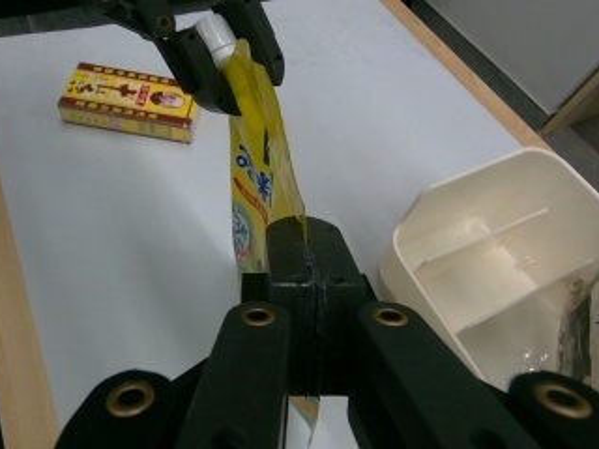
**Can you measure the surface at (40, 231) to the surface at (412, 55)?**
approximately 0.459 m

**From where this photo was taken, how far away is the surface at (566, 27)?**
approximately 1.290 m

**Give me the range from the camera to the surface at (549, 98).**
approximately 1.413 m

**Which lies at the greater depth: the surface at (423, 55) or the surface at (12, 25)?**
the surface at (12, 25)

